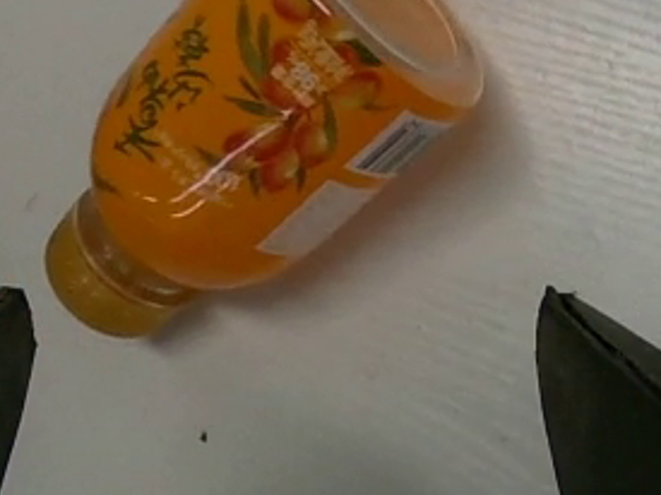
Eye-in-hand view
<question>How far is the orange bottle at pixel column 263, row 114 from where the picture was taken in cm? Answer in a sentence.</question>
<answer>Seen from the camera, the orange bottle at pixel column 263, row 114 lies at a depth of 19.2 cm.</answer>
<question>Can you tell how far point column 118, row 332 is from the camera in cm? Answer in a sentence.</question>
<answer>The z-distance from the camera to point column 118, row 332 is 25.3 cm.</answer>
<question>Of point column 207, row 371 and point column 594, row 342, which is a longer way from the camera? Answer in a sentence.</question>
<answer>From the camera's viewpoint, the farther of point column 207, row 371 and point column 594, row 342 is point column 207, row 371.</answer>
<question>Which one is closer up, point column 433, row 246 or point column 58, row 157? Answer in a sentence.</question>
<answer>Of point column 433, row 246 and point column 58, row 157, the one in front from the camera's view is point column 433, row 246.</answer>
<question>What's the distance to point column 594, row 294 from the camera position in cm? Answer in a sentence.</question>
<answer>From the viewpoint of this photo, point column 594, row 294 is 23.0 cm away.</answer>
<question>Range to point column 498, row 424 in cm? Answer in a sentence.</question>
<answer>Measured from the camera, point column 498, row 424 is 23.7 cm away.</answer>
